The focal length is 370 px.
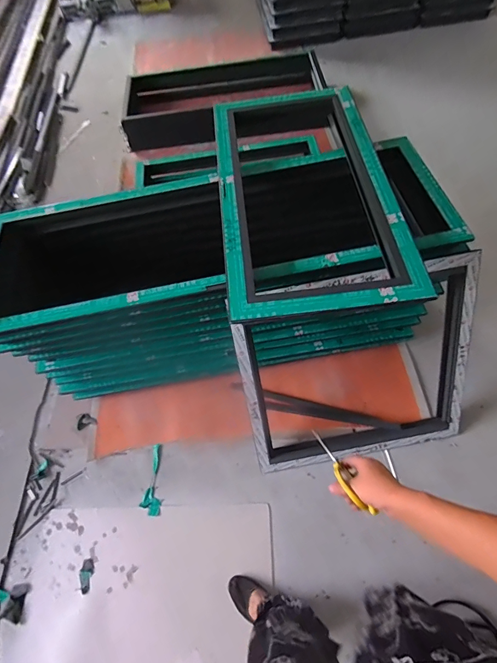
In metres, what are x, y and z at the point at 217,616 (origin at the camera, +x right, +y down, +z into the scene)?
(-0.102, 0.920, 1.190)

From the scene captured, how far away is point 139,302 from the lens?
102.4 centimetres

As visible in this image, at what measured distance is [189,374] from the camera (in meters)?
1.58

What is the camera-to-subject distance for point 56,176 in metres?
2.42

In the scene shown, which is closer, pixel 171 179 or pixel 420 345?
pixel 420 345

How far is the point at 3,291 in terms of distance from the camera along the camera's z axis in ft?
3.73

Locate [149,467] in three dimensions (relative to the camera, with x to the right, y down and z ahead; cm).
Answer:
(-38.4, 53.0, 143.7)

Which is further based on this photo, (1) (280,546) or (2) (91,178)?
(2) (91,178)

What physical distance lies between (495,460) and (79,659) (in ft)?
5.09

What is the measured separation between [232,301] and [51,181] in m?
2.13

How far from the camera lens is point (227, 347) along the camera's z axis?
4.603ft

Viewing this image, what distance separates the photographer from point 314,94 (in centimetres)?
135.4

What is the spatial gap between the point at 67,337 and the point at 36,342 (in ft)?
0.28

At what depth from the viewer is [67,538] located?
1.33 metres

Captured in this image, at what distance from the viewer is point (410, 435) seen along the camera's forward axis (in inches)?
55.43

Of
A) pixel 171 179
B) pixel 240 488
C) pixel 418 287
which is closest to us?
pixel 418 287

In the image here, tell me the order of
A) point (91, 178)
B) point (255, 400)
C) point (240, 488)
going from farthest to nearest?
point (91, 178), point (240, 488), point (255, 400)

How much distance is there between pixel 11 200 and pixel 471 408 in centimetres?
274.5

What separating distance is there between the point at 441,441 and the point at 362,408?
0.30m

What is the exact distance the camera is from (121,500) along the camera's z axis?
137.6 cm

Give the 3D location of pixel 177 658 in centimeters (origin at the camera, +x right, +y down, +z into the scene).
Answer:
(-22.0, 101.6, 114.2)

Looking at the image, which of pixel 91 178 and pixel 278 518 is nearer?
pixel 278 518

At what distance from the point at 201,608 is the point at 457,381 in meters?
1.16
